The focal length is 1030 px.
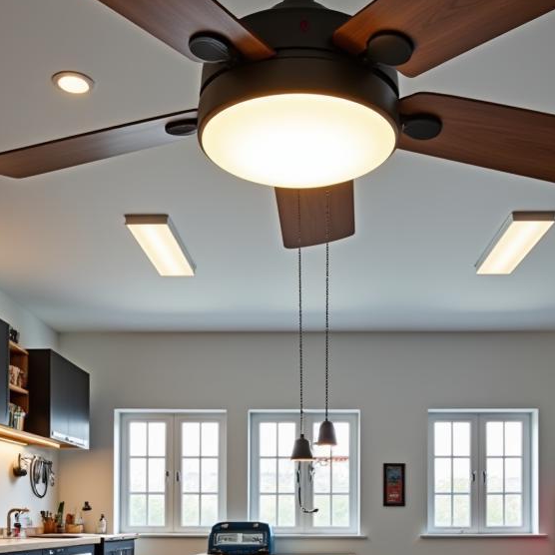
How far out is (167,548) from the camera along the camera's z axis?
9.89m

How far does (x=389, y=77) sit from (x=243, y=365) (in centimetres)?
795

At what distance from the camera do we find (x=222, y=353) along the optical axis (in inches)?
403

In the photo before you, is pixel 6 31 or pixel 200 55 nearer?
pixel 200 55

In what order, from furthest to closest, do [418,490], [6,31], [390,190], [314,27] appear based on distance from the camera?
1. [418,490]
2. [390,190]
3. [6,31]
4. [314,27]

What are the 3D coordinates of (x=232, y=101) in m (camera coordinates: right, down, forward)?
(-0.10, -0.39, 2.26)

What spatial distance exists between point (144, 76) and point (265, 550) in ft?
19.7

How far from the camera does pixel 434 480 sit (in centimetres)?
999

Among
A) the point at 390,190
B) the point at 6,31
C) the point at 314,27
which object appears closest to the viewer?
the point at 314,27

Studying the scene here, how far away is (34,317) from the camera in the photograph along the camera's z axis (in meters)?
9.47

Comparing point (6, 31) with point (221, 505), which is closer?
point (6, 31)

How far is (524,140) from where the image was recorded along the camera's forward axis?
2.77 metres

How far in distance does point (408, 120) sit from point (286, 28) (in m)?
0.53

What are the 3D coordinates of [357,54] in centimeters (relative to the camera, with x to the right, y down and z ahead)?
(18, -49, 228)

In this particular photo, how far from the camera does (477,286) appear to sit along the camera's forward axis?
8146 mm

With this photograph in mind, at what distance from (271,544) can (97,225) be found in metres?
4.21

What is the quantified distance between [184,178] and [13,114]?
3.68 ft

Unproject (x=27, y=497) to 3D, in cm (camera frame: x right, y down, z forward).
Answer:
(-214, 188, 889)

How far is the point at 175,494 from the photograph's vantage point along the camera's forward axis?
33.0ft

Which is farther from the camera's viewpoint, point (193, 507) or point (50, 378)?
point (193, 507)

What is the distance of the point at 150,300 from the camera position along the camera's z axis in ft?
28.7

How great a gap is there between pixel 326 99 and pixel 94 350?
8.37 m

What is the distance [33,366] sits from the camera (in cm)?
835
